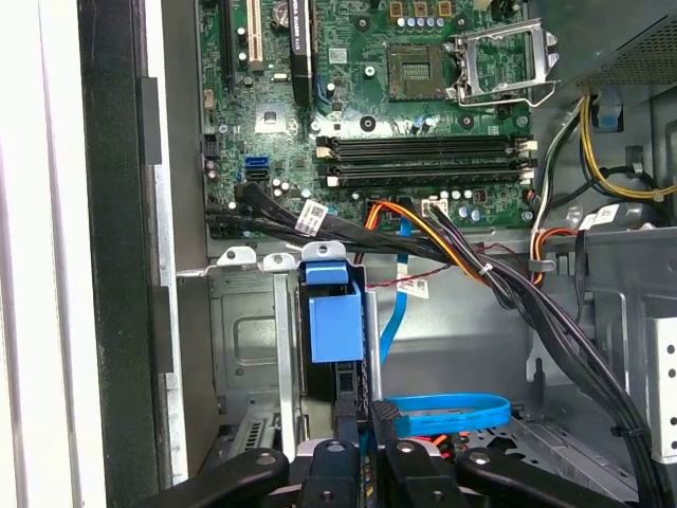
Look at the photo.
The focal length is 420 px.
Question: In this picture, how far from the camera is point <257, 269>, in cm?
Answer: about 17.1 centimeters

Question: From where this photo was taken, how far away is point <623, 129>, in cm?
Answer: about 33.6 centimeters

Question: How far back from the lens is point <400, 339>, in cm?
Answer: about 33.1 centimeters

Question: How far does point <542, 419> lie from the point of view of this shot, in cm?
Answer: about 32.3 centimeters

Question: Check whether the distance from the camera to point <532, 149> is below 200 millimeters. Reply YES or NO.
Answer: NO

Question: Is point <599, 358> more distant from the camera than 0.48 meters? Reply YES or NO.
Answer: NO

